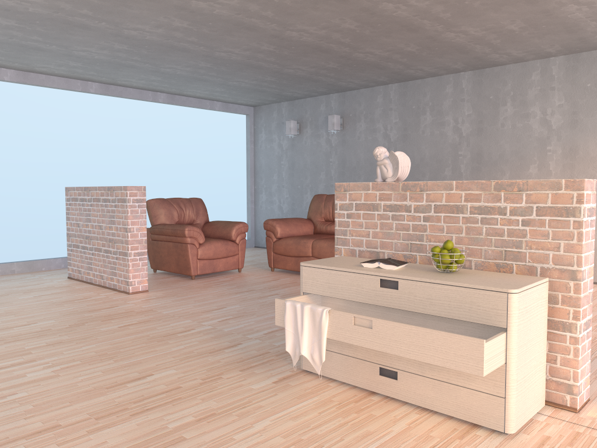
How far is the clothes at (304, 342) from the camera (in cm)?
255.7
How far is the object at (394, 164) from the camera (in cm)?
306.9
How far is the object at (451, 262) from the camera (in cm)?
250.0
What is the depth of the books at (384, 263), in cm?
268.0
